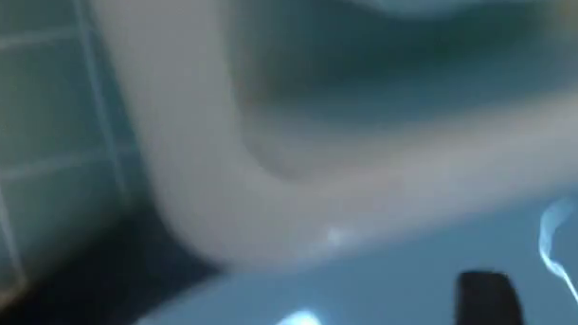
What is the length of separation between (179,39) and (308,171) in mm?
48

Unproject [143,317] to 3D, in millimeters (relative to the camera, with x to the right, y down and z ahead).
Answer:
(-51, 55, 317)

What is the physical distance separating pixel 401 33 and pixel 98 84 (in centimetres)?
11.5

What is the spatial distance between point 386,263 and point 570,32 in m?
0.125

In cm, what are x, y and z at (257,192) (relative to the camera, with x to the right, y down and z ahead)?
(-0.7, 0.6, 18.4)

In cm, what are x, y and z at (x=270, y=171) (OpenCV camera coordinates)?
(-0.4, 0.2, 19.2)

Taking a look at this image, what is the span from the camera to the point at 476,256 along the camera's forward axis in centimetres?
35.9

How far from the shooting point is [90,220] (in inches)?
12.38

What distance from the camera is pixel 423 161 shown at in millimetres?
201

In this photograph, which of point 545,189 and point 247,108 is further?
point 247,108

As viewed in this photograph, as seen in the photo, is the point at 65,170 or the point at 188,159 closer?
the point at 188,159

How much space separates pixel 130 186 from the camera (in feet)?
1.038

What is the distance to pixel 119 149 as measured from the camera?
31.5cm

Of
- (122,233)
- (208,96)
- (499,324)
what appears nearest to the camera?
(499,324)

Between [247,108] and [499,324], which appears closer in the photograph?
[499,324]

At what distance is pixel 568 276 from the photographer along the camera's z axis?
1.211 feet

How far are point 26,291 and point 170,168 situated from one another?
5.87 inches

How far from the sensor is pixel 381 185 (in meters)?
0.197

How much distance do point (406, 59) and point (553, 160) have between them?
13.6cm

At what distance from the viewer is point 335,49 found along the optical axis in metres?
0.328

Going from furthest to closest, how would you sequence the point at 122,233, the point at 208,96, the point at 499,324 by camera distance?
the point at 122,233
the point at 208,96
the point at 499,324

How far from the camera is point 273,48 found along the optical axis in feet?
1.053

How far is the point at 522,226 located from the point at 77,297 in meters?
0.181
